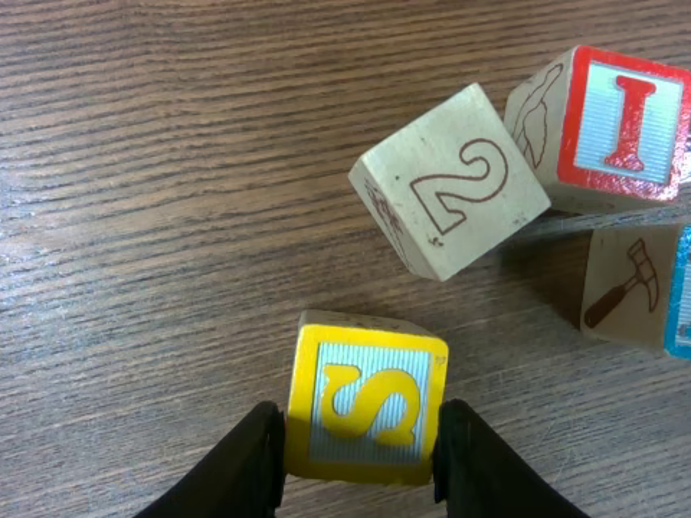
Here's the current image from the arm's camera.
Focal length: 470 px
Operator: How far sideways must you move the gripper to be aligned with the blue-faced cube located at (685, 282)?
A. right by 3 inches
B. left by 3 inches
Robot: A
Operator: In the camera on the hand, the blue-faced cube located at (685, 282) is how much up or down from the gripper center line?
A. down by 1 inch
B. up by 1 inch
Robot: B
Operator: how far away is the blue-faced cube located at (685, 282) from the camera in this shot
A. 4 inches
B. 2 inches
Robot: A
